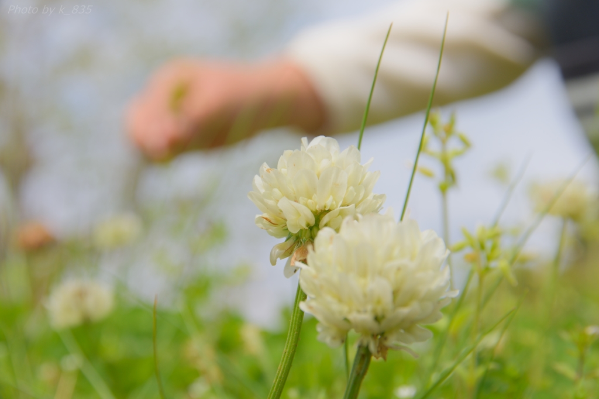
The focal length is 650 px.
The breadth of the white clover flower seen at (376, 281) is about 2.0 cm.
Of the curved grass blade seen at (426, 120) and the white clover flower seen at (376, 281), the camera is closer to the white clover flower.
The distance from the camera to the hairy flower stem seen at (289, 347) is 9.3 cm.
